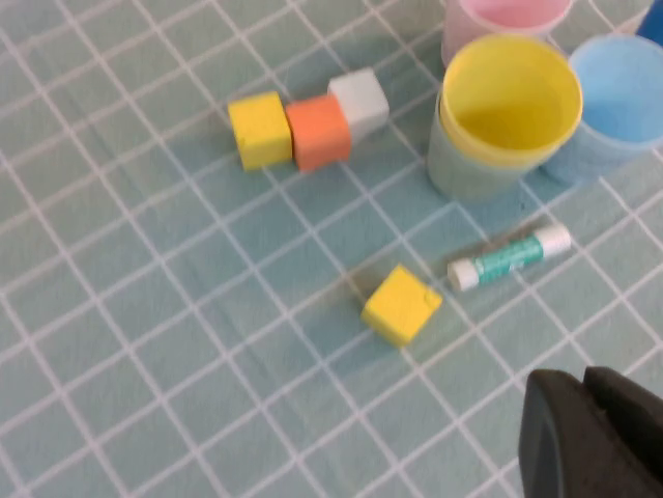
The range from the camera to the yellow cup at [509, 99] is 40 cm.
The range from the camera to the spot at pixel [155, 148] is 44 cm.
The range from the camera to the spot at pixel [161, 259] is 42 cm.
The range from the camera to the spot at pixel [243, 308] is 41 cm.
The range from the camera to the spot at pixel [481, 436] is 40 cm.
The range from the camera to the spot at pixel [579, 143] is 39 cm.
